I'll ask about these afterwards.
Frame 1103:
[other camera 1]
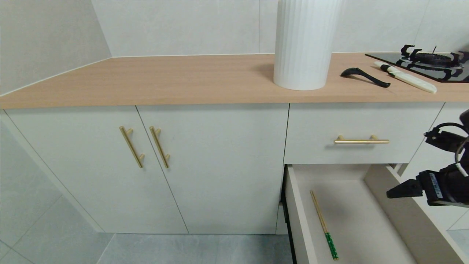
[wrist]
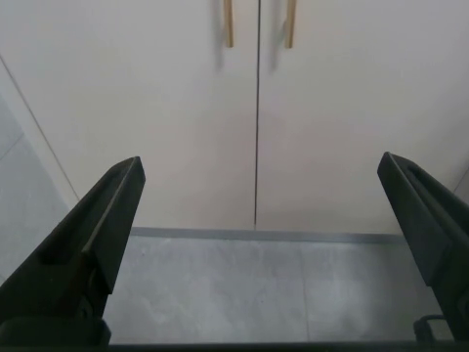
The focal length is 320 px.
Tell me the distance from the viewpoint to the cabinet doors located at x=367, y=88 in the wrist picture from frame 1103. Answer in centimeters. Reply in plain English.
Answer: Roughly 46.7 cm.
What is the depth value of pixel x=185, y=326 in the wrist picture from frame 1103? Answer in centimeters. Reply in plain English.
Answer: 68.7 cm or so.
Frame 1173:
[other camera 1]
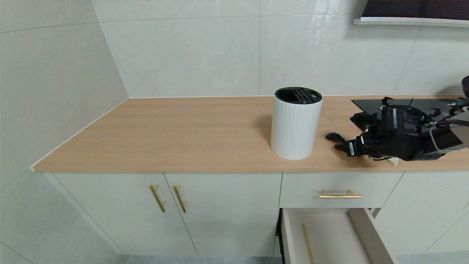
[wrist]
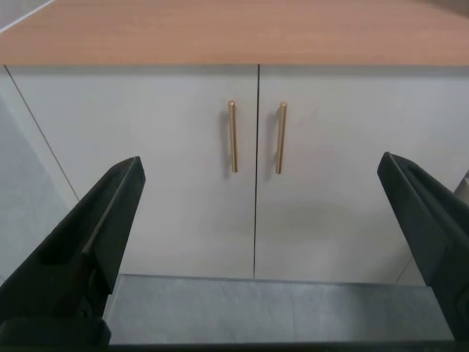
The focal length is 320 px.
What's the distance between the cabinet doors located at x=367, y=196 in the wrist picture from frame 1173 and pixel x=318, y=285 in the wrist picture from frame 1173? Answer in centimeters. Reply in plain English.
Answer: About 46.8 cm apart.
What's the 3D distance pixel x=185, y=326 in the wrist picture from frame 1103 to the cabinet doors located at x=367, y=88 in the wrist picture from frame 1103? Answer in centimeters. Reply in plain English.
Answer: Around 59.6 cm.
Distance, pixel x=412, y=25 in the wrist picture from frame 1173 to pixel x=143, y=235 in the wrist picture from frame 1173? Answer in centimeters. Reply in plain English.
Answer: Estimated: 70.4 cm.
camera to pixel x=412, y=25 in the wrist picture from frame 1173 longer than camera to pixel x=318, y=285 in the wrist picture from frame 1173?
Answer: No
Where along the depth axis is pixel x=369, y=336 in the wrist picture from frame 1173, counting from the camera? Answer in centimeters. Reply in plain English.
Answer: Pixel x=369, y=336 in the wrist picture from frame 1173 sits about 85.6 cm away.
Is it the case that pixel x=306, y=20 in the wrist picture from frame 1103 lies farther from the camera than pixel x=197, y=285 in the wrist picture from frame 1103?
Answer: No
